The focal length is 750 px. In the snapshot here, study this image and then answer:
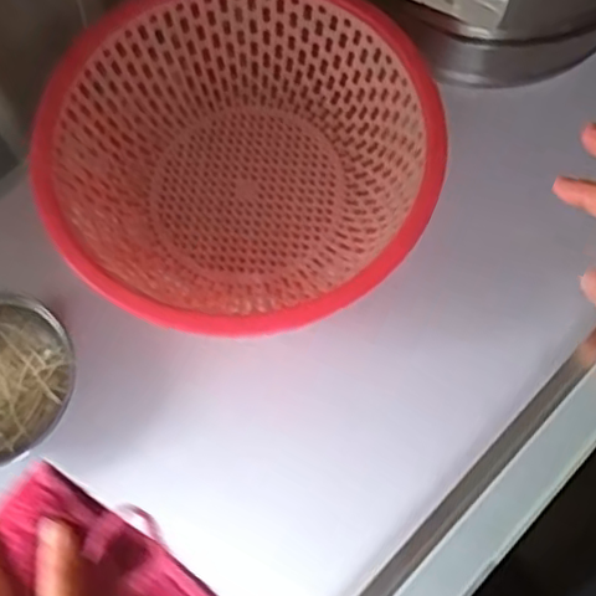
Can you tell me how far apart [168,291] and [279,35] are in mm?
269

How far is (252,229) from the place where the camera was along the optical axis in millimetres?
724

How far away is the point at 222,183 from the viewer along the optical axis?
736mm

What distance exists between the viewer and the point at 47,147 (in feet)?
2.08

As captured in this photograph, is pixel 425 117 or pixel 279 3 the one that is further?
pixel 279 3

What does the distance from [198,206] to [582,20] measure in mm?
399

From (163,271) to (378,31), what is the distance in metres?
0.29

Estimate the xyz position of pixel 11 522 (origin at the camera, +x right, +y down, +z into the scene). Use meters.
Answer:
(-0.135, 0.105, 0.351)

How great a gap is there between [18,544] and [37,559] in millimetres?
12

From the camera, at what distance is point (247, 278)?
70.5cm

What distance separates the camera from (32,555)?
34.6 cm

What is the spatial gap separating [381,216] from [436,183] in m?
0.10

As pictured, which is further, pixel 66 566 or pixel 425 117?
pixel 425 117

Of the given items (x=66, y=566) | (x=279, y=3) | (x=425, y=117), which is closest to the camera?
(x=66, y=566)

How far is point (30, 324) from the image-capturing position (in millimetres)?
683

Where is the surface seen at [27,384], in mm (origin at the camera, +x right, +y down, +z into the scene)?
(-239, 76, 660)

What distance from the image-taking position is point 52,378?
67.4 cm

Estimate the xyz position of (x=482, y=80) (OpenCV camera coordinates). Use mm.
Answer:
(190, -225, 781)

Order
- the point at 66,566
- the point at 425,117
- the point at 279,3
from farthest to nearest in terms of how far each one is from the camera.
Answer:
1. the point at 279,3
2. the point at 425,117
3. the point at 66,566

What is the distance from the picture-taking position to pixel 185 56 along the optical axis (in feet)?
2.40

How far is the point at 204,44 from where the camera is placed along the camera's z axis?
726 millimetres

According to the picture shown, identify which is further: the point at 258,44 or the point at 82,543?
the point at 258,44

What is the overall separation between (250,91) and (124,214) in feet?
0.58
